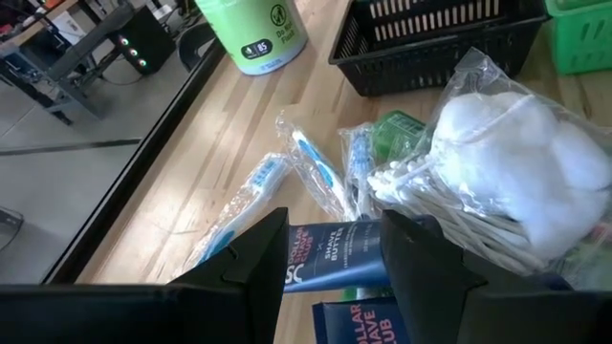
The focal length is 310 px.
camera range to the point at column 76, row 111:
324.1 cm
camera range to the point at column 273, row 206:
26.1 cm
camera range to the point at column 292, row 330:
19.1 cm
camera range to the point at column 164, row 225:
30.3 cm
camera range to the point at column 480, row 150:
13.8 cm
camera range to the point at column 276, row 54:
39.0 cm
